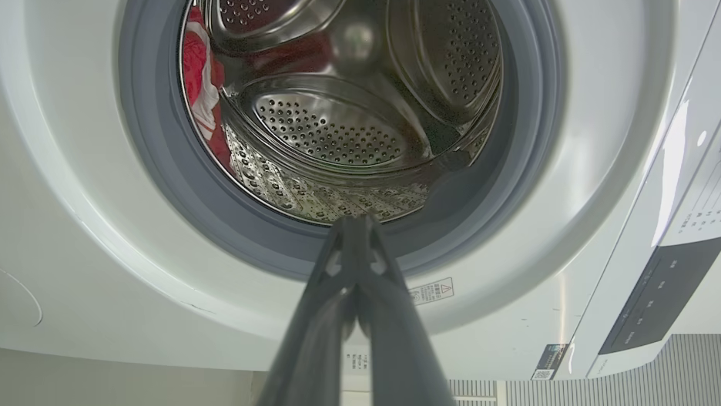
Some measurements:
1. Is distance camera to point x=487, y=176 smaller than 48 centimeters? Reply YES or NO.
YES.
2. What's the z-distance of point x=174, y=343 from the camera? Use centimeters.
43.6 centimeters.
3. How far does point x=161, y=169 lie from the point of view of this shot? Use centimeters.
33.8 centimeters.
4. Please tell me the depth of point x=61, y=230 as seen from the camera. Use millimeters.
354 millimeters.
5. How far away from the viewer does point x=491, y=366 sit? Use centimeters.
42.9 centimeters.
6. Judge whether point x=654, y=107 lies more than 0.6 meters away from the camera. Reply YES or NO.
NO.
